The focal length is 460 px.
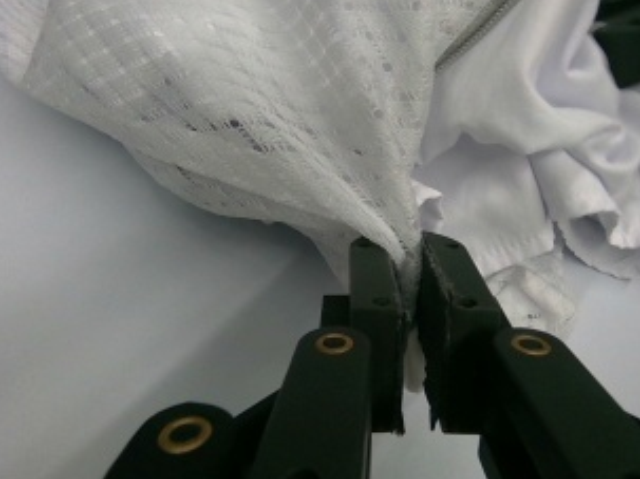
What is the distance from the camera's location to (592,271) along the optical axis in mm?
160

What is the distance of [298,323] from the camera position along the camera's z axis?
13.8 cm

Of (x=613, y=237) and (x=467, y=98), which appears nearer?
(x=467, y=98)

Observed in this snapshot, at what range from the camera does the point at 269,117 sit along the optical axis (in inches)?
3.75

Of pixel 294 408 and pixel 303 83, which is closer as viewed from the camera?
pixel 294 408

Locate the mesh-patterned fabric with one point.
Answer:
(265, 106)

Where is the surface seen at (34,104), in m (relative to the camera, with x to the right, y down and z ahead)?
(-0.096, -0.046, 0.164)

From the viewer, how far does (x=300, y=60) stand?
0.096 meters

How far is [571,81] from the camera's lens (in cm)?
13.0

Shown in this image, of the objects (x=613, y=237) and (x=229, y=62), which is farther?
(x=613, y=237)

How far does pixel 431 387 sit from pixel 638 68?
118 mm

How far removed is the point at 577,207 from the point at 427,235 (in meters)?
0.073

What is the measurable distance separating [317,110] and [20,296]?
9.8cm

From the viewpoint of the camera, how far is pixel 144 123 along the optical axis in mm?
121

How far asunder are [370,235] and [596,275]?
0.366 ft

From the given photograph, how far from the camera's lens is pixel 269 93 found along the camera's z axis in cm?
9.6

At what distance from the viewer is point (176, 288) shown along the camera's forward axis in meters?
0.139

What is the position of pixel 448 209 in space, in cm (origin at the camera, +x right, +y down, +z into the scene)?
(4.4, -1.0, 15.3)
